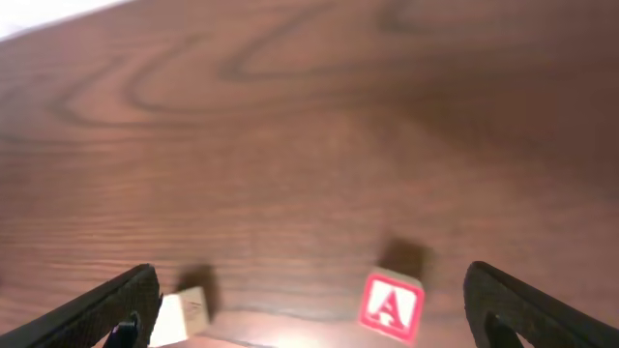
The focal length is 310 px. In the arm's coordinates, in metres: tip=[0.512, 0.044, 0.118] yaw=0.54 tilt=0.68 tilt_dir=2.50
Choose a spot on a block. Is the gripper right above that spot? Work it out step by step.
Block: at (394, 295)
Where the gripper would land: (360, 257)
Gap right in the image ≈ 0.022 m
Gap up in the image ≈ -0.018 m
Image right, in the arm's axes = (cos(yaw), sin(yaw)) = (cos(0.54), sin(0.54)) = (0.858, 0.514)
Image up, in the arm's axes = (-sin(yaw), cos(yaw)) = (-0.514, 0.858)
Move = gap right · image right + gap up · image up = 0.022 · (0.858, 0.514) + (-0.018) · (-0.514, 0.858) = (0.028, -0.004) m
New position = tip + move = (0.512, 0.044) + (0.028, -0.004) = (0.540, 0.040) m
Distance to move = √(0.028² + (-0.004)²) = 0.028 m
Lined up (within 0.02 m)? 0.028 ≥ 0.02, so no
